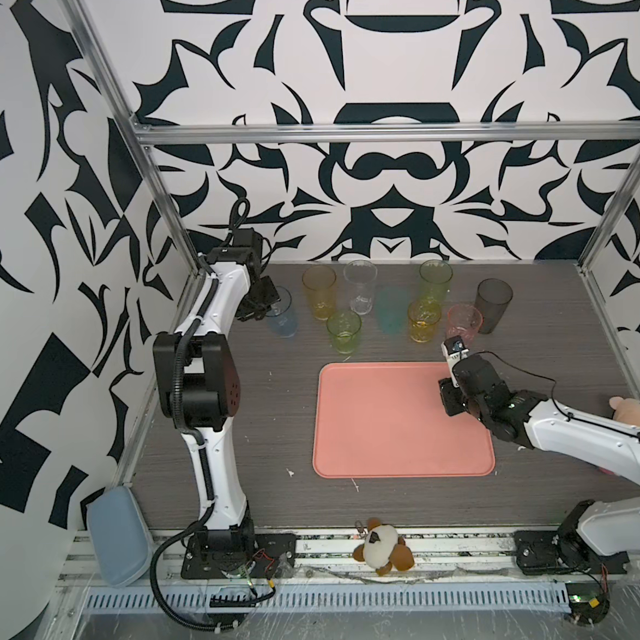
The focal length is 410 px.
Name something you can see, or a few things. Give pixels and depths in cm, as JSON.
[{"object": "pink rectangular tray", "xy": [394, 424], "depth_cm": 91.3}, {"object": "orange translucent glass", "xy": [320, 279], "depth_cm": 101.6}, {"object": "clear glass", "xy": [360, 276], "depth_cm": 103.8}, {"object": "green lit circuit board", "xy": [585, 600], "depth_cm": 72.1}, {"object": "pink glass", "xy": [463, 320], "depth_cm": 104.7}, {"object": "white cable duct", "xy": [380, 598], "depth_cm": 71.6}]
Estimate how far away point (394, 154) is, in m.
1.025
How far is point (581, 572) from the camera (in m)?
0.678
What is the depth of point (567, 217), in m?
1.168
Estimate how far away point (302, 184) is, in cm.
108.2
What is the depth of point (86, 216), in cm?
82.5
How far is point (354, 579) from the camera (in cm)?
73.4
